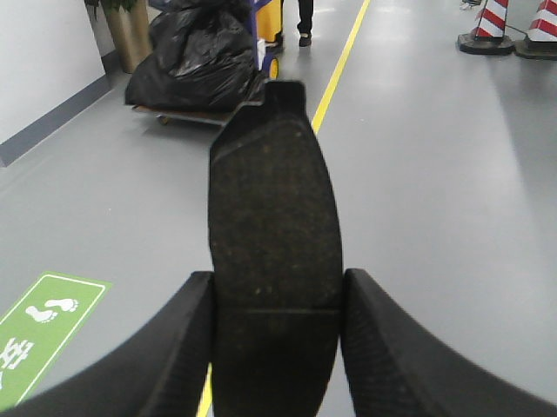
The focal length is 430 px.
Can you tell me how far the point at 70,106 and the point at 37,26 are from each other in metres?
0.474

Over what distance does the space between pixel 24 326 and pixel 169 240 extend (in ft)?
1.779

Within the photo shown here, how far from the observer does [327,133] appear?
2297mm

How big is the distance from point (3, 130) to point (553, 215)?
8.072 feet

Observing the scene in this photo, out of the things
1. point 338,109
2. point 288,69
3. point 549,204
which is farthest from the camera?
point 288,69

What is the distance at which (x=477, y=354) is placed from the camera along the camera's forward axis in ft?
4.056

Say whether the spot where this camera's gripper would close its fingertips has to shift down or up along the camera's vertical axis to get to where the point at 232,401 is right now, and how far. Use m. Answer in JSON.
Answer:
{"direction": "down", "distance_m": 0.033}

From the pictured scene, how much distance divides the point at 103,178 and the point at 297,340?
83.80 inches

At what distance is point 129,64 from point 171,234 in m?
1.745

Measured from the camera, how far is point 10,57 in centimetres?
205.4

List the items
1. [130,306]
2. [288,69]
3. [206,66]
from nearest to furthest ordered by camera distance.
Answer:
[130,306], [206,66], [288,69]

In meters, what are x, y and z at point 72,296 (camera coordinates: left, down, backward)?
(0.699, 0.348, -1.475)

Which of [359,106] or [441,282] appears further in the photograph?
[359,106]

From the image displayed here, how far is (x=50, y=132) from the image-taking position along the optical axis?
2.396 meters

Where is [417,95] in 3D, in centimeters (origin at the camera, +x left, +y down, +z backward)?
(-84.3, -60.6, -262.0)

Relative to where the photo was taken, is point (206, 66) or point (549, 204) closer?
point (549, 204)

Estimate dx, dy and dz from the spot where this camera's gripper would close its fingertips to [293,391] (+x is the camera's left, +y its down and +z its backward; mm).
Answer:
(-5, 29, -9)

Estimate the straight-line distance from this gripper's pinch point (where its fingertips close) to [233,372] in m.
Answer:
0.024

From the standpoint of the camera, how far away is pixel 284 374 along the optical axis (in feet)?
0.405

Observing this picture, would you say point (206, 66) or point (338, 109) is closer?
point (206, 66)

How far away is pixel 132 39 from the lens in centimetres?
288.0

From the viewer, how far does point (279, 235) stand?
0.380 feet

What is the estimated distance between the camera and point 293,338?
11.7 centimetres

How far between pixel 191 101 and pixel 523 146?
1.625 metres

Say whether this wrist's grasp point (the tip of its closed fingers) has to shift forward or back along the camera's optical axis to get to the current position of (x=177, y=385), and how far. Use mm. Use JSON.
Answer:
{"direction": "back", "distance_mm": 45}

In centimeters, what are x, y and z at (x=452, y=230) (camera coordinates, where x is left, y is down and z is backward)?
(-66.2, 13.8, -164.7)

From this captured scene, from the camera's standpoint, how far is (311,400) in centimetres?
13.0
